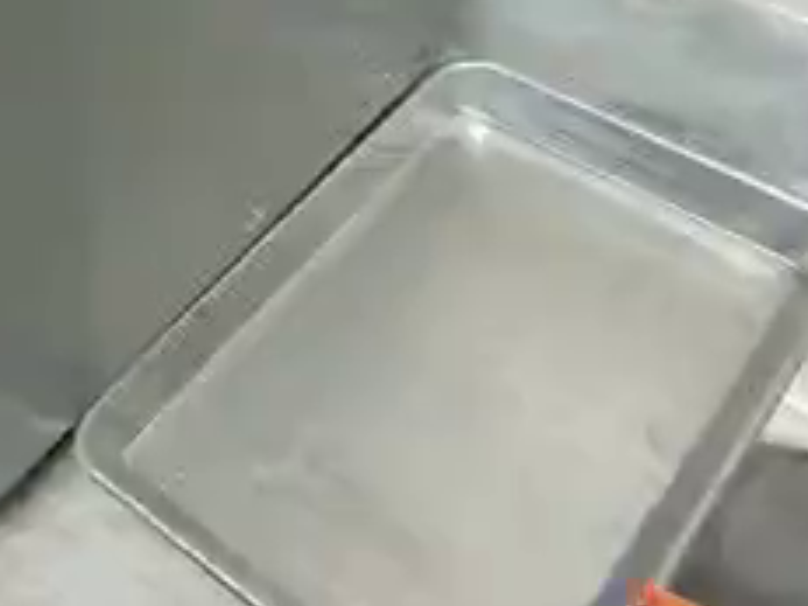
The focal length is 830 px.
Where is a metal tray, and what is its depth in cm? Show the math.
Location: (466, 397)
Edge pixels: (291, 218), (691, 530)
Apparent size = √((691 − 291)² + (530 − 218)²) = 507 px
True size ≈ 23.4 cm
Depth = focal length × true size / apparent size = 830 × 23.4 / 507 = 38.3 cm
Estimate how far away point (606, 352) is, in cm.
40.1
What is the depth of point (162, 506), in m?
0.366
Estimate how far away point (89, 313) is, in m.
0.327
